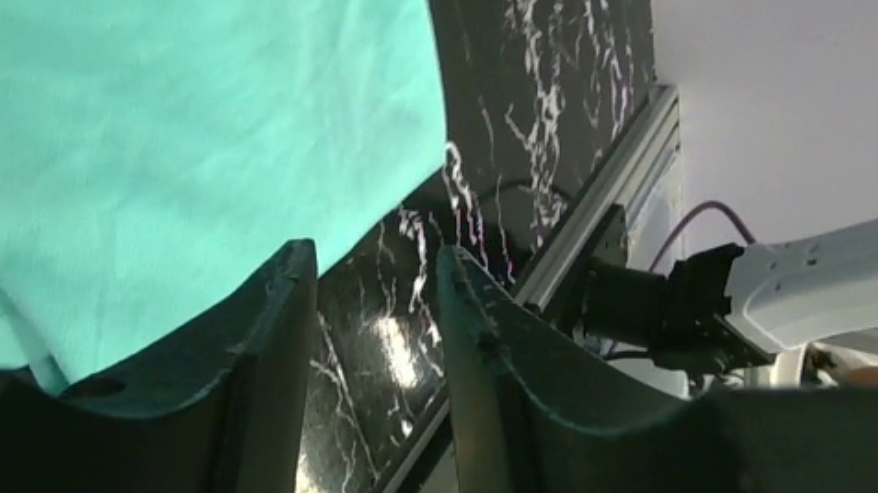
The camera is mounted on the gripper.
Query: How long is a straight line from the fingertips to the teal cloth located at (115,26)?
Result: 4.6 inches.
